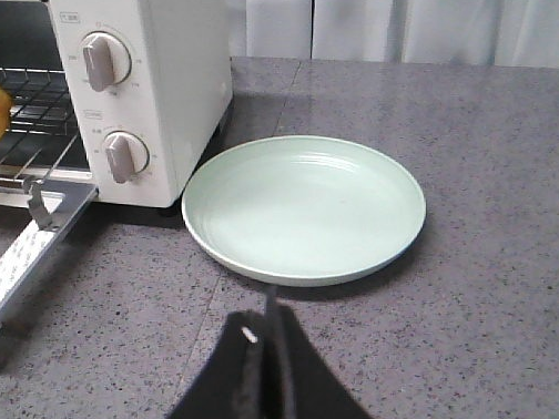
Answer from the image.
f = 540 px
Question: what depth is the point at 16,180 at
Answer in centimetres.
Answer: 44.1 centimetres

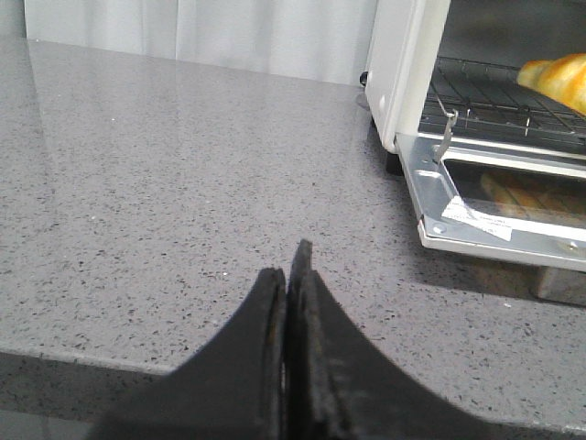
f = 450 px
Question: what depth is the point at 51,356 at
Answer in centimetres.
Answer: 18.7 centimetres

